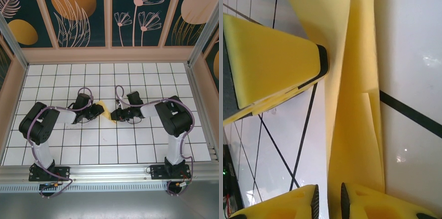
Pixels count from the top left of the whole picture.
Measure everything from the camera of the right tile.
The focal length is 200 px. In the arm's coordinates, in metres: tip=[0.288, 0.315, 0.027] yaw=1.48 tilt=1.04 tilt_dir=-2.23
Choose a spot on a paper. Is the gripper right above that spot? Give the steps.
Paper: pixel (356, 124)
Where the gripper would land: (356, 187)
Offset right in the image ~ 0.007 m
Offset up in the image ~ 0.033 m
Image right, in the arm's axes = (cos(yaw), sin(yaw)) = (cos(1.48), sin(1.48)) = (0.091, 0.996)
Image up, in the arm's axes = (-sin(yaw), cos(yaw)) = (-0.996, 0.091)
Move = offset right * image right + offset up * image up = 0.007 * (0.091, 0.996) + 0.033 * (-0.996, 0.091) = (-0.032, 0.010) m
New position = tip + move = (0.288, 0.315) + (-0.032, 0.010) = (0.256, 0.325) m
Distance to move = sqrt((-0.032)**2 + 0.010**2) = 0.034 m
Lined up (within 0.02 m)? 0.034 >= 0.02, so no
